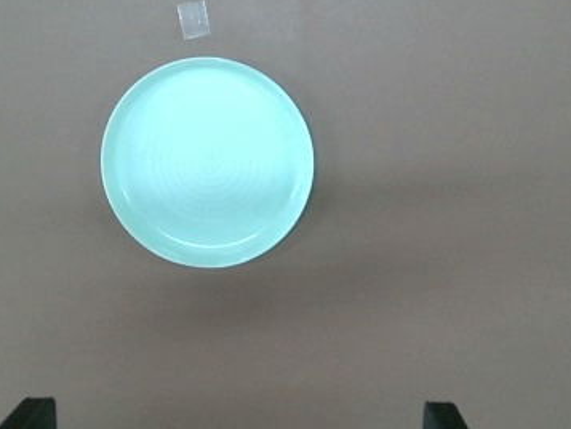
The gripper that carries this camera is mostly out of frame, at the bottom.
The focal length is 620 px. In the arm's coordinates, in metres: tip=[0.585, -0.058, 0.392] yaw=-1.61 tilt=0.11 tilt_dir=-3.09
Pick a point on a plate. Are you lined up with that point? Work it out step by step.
Plate: pixel (205, 148)
Going straight down, the gripper lands at: (263, 163)
Error right in the image ≈ -0.052 m
Error up in the image ≈ 0.015 m
Image right, in the arm's axes = (cos(yaw), sin(yaw)) = (cos(-1.61), sin(-1.61)) = (-0.039, -0.999)
Image up, in the arm's axes = (-sin(yaw), cos(yaw)) = (0.999, -0.039)
Move = error right * image right + error up * image up = -0.052 * (-0.039, -0.999) + 0.015 * (0.999, -0.039) = (0.017, 0.051) m
New position = tip + move = (0.585, -0.058) + (0.017, 0.051) = (0.602, -0.007) m
Length of the move = sqrt(0.017^2 + 0.051^2) = 0.054 m
Lined up (within 0.02 m)? 0.054 >= 0.02, so no
